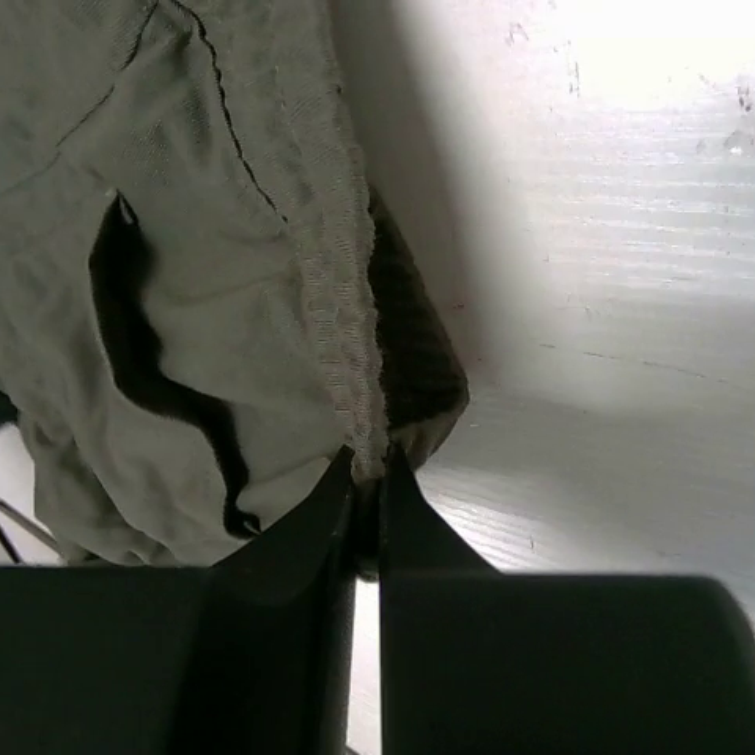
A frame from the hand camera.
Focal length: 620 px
side shift to align with the gathered waistband at (x=348, y=337) ... 0.6 cm to the left
the gathered waistband at (x=348, y=337) approach depth from fingertips ... 1.5 cm
